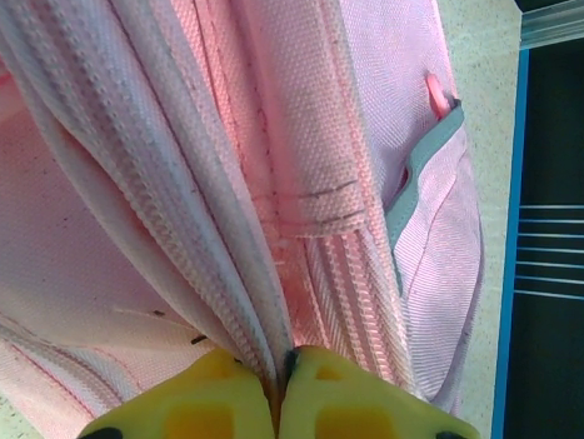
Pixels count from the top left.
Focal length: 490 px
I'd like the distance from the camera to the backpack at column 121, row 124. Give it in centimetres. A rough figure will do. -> 7 cm
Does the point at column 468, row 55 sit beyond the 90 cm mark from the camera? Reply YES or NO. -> NO
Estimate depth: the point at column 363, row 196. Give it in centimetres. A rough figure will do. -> 10 cm
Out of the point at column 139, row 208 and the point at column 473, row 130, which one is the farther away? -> the point at column 473, row 130
